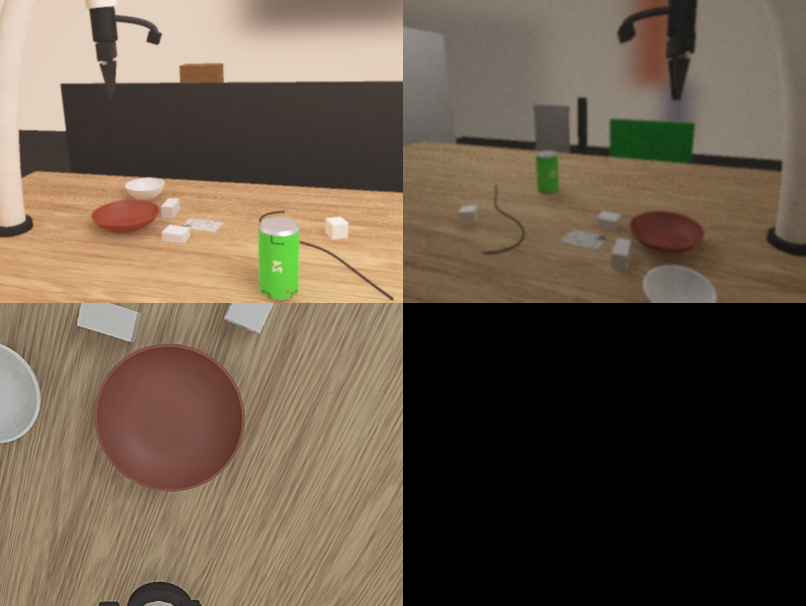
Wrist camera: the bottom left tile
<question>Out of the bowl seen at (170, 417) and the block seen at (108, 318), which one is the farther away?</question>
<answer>The bowl, by depth.</answer>
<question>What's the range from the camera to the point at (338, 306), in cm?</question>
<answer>Maybe 38.2 cm.</answer>
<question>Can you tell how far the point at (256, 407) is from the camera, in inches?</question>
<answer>About 16.3 in.</answer>
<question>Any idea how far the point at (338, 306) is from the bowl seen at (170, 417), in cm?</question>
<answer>They're about 20.6 cm apart.</answer>
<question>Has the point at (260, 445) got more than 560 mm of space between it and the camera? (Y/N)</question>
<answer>N</answer>
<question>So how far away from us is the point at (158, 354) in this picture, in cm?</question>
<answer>Approximately 37.0 cm.</answer>
